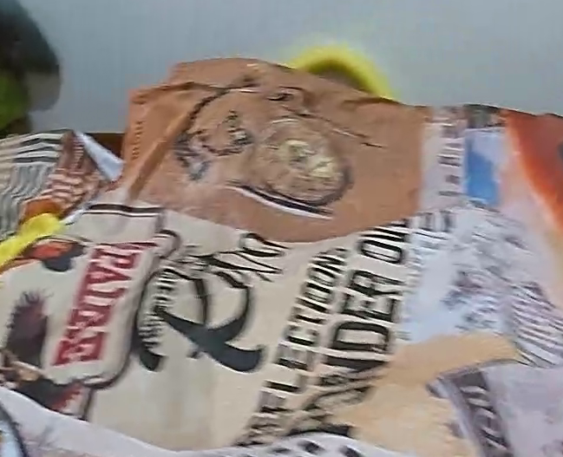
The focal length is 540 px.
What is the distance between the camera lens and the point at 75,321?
362mm

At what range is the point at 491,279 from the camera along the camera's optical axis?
388 mm

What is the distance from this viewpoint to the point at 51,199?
96.1cm

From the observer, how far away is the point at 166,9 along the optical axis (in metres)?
1.473

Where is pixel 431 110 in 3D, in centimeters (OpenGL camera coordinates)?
(24.5, 20.3, -85.2)

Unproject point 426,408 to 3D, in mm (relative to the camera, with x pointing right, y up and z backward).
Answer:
(74, -87, -250)

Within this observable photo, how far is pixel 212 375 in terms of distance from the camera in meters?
0.317

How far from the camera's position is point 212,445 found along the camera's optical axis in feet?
0.907

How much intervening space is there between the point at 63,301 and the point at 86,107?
149.5cm

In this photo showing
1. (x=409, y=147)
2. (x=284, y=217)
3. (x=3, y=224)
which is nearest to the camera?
(x=284, y=217)

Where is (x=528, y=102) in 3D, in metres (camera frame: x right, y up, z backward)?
(0.667, 0.374, -1.338)

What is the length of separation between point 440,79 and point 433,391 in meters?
1.279

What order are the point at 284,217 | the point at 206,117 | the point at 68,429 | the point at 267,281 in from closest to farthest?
the point at 68,429
the point at 267,281
the point at 284,217
the point at 206,117

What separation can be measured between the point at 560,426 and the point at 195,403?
220mm

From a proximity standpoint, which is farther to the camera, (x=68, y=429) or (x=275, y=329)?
(x=275, y=329)

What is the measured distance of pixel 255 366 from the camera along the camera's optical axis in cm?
32.3

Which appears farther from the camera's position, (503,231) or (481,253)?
(503,231)

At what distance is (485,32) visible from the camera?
128.1 centimetres

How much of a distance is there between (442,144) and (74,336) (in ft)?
1.967

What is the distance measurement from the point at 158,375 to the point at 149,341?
0.093 ft

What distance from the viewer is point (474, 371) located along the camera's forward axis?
0.275 m

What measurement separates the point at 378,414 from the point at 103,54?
160.8 cm

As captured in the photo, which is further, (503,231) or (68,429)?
(503,231)
